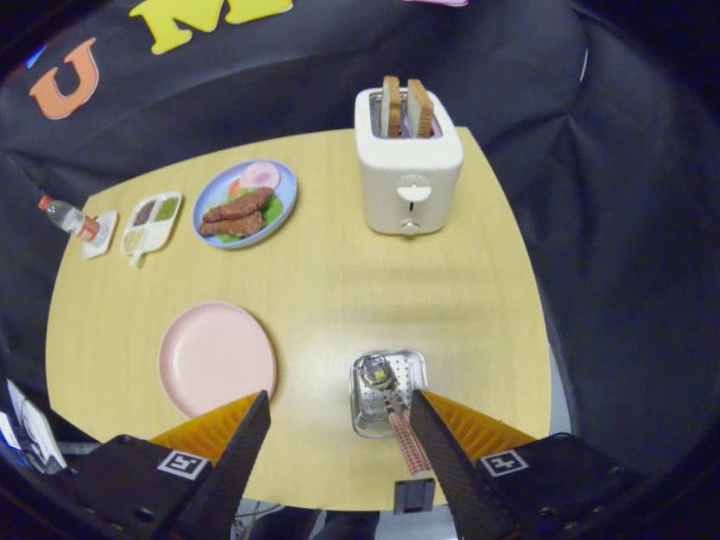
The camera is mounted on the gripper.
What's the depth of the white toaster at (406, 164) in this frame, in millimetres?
That's 283 mm.
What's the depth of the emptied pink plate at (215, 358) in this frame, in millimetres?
That's 344 mm.
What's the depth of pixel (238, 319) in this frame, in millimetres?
That's 363 mm.
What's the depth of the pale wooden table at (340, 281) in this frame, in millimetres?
That's 394 mm.
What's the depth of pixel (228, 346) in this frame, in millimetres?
That's 351 mm.
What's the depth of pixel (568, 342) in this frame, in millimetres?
That's 612 mm.
